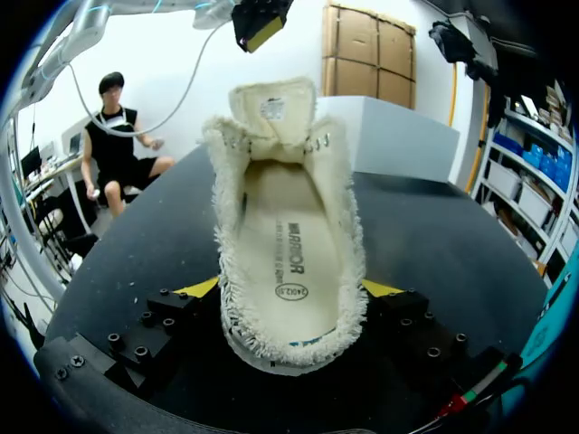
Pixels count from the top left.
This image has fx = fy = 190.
Work out how far the shoe at 285,226 is from the camera's viewpoint. Roughly is fine. -> Around 14 cm.
Give me the depth of the point at 176,219. Roughly is fine. -> Around 18 cm.
Which one is more distant from the lens: the point at 404,75 or the point at 407,141? -> The point at 404,75.
